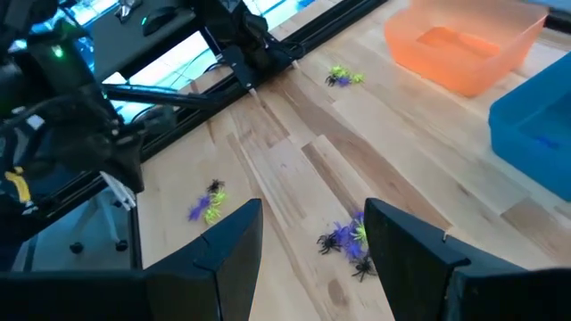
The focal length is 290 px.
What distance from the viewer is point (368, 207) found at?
4.02 inches

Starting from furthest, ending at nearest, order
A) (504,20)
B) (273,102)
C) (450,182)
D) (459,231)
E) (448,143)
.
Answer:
(273,102), (504,20), (448,143), (450,182), (459,231)

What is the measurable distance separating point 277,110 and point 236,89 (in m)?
0.12

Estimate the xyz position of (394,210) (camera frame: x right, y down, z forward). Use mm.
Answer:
(33, 16, 92)

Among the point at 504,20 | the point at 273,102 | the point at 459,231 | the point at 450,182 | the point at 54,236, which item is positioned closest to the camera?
the point at 459,231

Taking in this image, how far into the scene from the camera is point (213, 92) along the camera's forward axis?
25.93 inches

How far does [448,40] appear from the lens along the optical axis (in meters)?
0.50

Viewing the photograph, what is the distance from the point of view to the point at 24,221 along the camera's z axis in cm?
61.2

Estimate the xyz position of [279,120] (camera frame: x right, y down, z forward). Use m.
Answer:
(-0.022, -0.074, 0.542)

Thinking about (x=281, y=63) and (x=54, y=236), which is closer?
(x=281, y=63)

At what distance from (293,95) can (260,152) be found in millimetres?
138

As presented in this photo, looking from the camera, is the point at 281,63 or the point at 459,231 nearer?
the point at 459,231

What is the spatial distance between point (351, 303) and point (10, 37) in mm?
434

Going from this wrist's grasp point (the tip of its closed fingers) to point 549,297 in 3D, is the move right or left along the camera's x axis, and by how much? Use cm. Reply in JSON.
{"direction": "right", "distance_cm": 2.4}

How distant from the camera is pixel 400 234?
0.257 ft

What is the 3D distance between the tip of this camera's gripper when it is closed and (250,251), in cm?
3.6

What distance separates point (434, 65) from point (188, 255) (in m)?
0.46

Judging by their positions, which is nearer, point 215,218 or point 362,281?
point 362,281

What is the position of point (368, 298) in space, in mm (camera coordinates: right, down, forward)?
(85, 153, 319)

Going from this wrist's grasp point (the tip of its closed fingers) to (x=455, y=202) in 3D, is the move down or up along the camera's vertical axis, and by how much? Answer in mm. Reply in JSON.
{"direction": "down", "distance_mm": 32}

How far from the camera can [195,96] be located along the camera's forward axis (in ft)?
1.98

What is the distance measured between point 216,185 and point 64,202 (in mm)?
394

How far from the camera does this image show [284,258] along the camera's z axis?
15.06 inches

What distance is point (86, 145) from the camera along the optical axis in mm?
307

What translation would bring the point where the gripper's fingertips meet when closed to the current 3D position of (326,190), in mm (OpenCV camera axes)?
(41, 25, 308)

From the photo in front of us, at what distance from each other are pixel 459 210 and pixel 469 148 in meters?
0.09

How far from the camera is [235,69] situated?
655 mm
